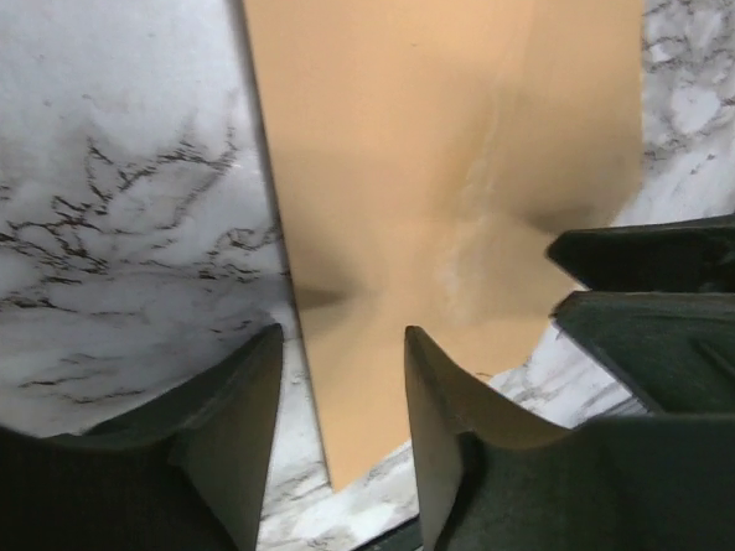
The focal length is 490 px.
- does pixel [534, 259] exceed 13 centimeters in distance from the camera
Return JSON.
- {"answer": true}
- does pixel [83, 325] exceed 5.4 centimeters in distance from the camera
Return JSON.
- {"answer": true}
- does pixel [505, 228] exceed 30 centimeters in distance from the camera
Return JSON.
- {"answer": false}
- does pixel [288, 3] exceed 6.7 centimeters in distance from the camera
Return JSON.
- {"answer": true}
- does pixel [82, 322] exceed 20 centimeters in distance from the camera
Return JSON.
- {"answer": false}
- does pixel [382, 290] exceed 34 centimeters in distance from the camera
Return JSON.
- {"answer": false}
